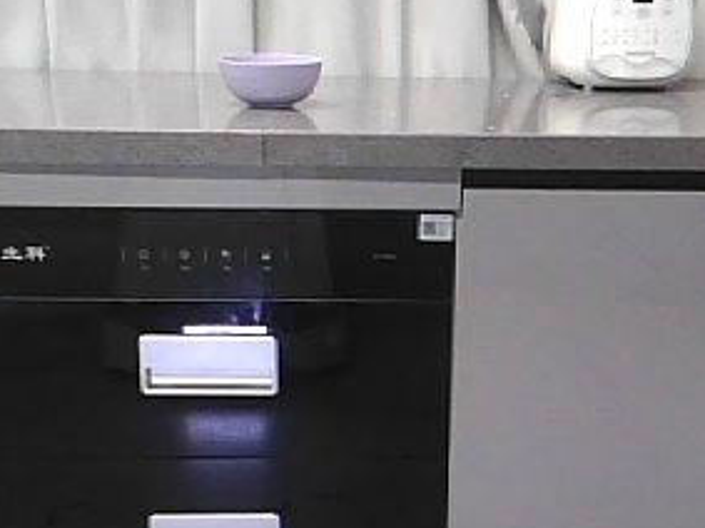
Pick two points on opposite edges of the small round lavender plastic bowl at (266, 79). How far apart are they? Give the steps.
Actual size ≈ 11.2 cm
Edge pixels: (225, 79), (317, 79)
Size in pixels = 317 − 225 = 92 px
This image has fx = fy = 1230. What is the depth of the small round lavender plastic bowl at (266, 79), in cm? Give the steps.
Depth = focal length × actual size ÷ size in pixels = 1230 × 11.2 ÷ 92 = 149.7 cm
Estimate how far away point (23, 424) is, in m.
1.494
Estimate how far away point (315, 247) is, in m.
1.364
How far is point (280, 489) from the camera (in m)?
1.552
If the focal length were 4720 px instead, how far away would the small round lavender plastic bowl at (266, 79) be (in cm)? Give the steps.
Depth = focal length × actual size ÷ size in pixels = 4720 × 11.2 ÷ 92 = 574.6 cm
